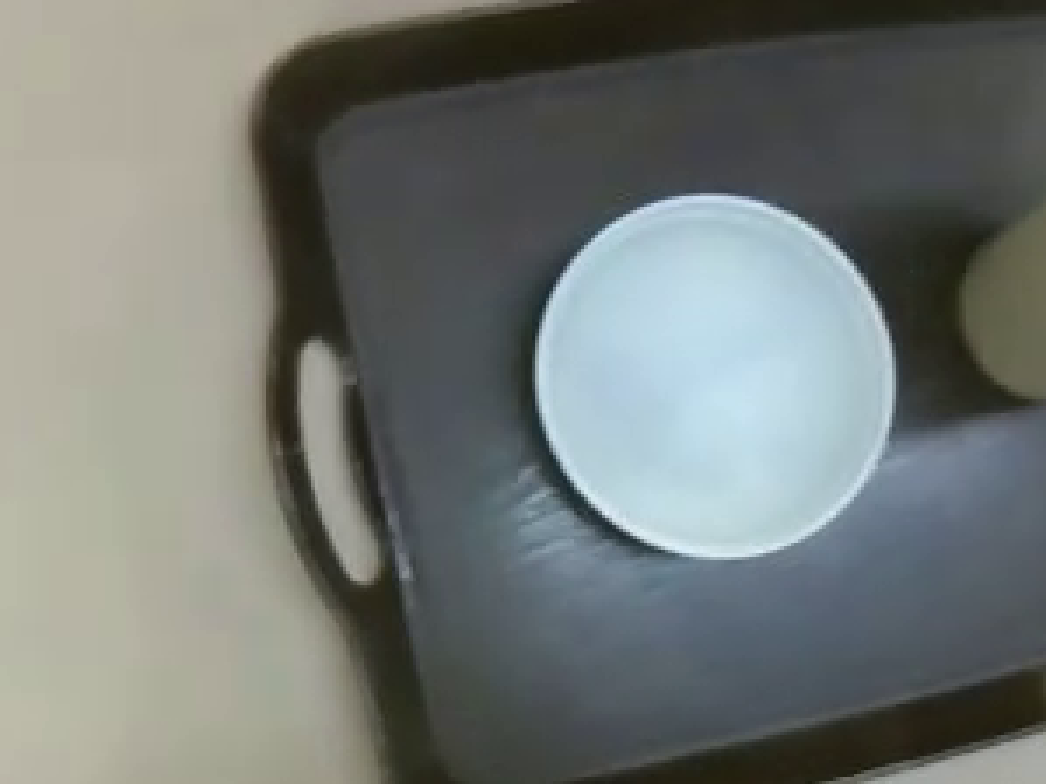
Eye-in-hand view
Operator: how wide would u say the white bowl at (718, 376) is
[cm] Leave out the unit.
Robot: 12.5
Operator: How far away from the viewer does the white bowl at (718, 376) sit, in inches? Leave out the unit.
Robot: 16.9
